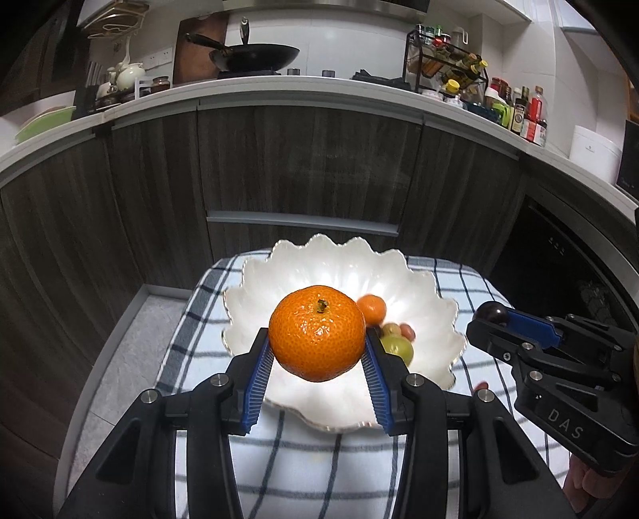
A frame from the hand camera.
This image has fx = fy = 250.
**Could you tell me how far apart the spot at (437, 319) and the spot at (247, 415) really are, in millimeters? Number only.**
290

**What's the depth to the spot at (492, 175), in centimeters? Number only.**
55.6

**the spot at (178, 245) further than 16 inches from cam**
Yep

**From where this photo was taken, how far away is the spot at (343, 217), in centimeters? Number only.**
68.5

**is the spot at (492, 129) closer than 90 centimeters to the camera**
Yep

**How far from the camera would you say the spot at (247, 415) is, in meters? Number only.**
0.067

